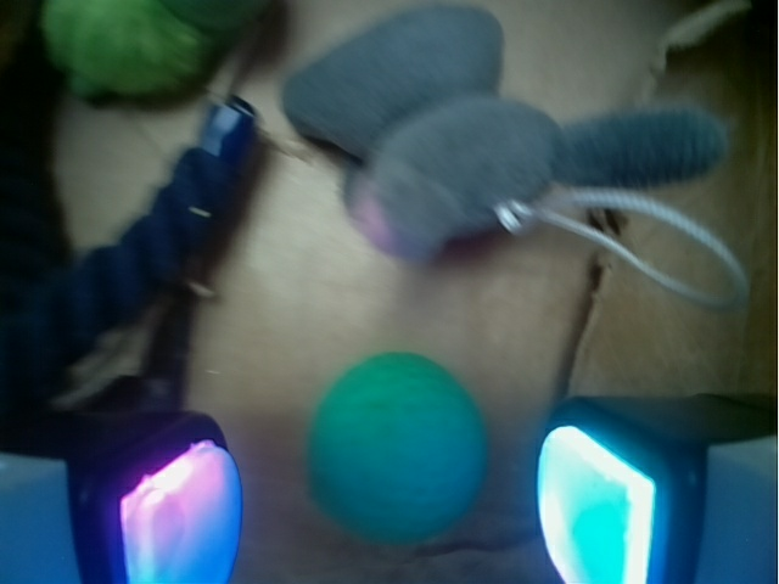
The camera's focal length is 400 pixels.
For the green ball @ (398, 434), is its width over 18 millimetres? Yes.
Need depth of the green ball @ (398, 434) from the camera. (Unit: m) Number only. 0.08
